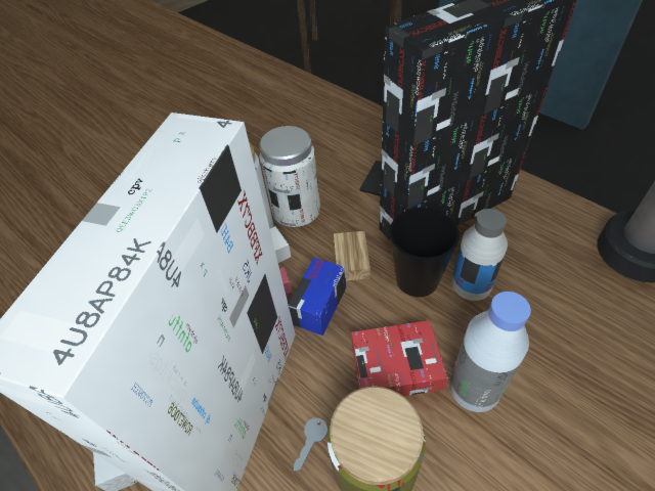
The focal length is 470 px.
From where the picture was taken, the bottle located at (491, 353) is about 39 centimetres away.
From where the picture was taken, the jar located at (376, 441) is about 37 centimetres away.
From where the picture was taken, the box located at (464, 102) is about 48 centimetres away.
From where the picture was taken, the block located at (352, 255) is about 60 centimetres away.
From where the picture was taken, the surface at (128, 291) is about 23 centimetres away.
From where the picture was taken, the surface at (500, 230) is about 49 centimetres away.
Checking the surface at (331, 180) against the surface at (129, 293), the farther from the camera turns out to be the surface at (331, 180).
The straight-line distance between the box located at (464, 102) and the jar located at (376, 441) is 33 centimetres.
